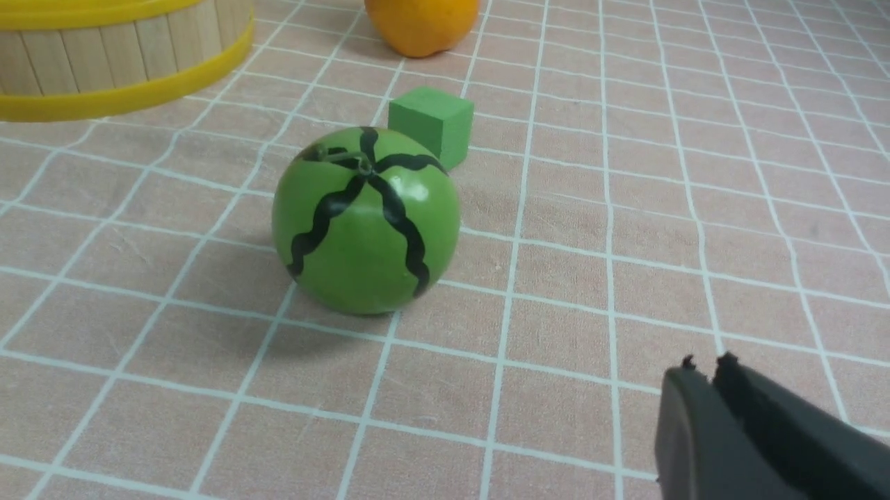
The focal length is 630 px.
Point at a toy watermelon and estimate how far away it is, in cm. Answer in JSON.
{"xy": [367, 218], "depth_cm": 22.5}
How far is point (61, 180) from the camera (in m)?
0.32
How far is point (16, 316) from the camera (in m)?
0.26
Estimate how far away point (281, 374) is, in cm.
25.0
